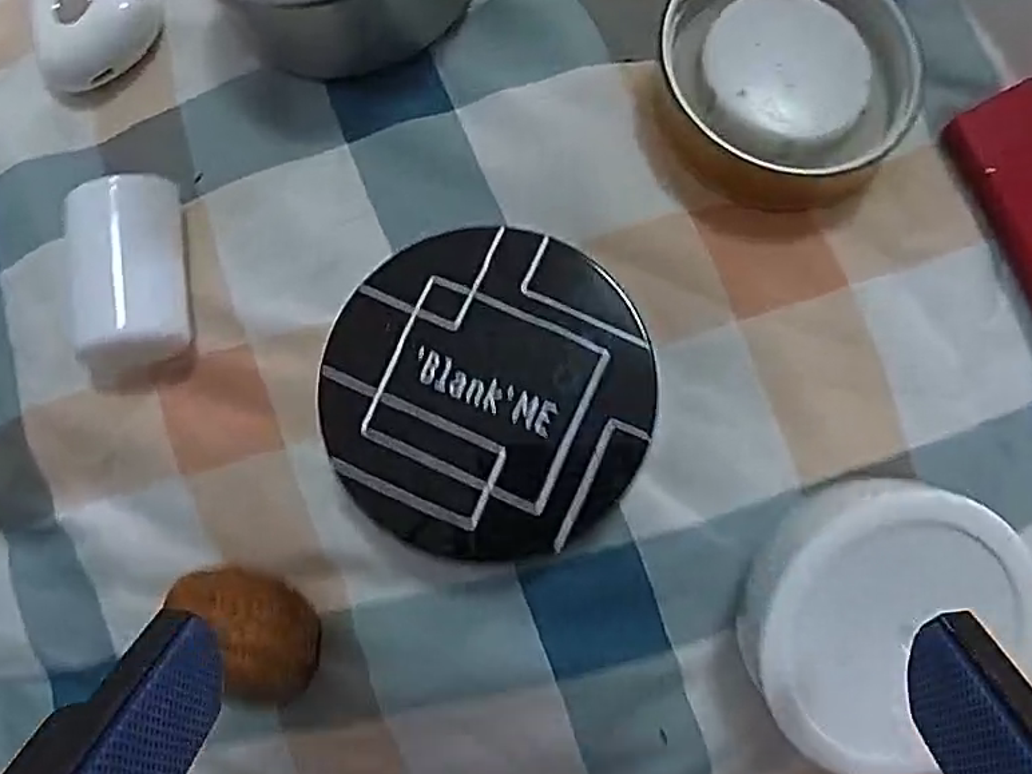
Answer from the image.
A person stands across from the camera looking straight at it. To that person, is the white bottle seen at x=127, y=284 on the right or left side of the white round lid? -> right
Suppose two copies of the white round lid slid sideways at the same speed in opposite directions. Which way, right or left, is the one that exits the photo first going? -> right
To stack the white bottle seen at x=127, y=284 on top of the black round disc, which way across the picture must the white bottle seen at x=127, y=284 be moved, left or right? -> right
